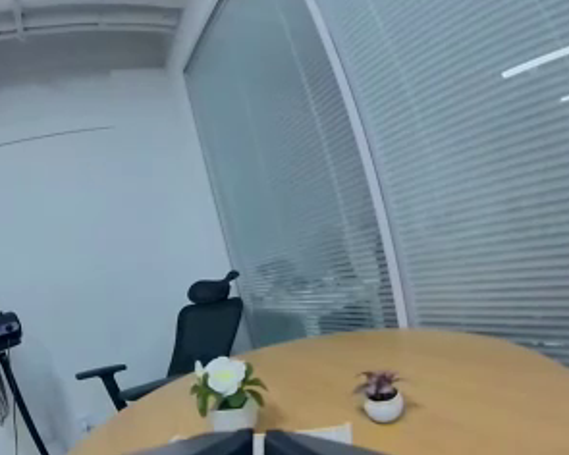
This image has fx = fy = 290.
Q: Estimate how far from the lens the surface at 477,367 is. Answer in centimeters. No need to be exact. Format: JSON
A: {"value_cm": 48}
Q: Work out how far the surface at 155,211 is from the camera's viewpoint. Answer in centimeters. No need to be exact. Format: JSON
A: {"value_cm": 174}
Q: Compute the depth of the surface at 218,211 in camera coordinates. Answer in centimeters. No need to be exact. Format: JSON
A: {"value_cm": 176}
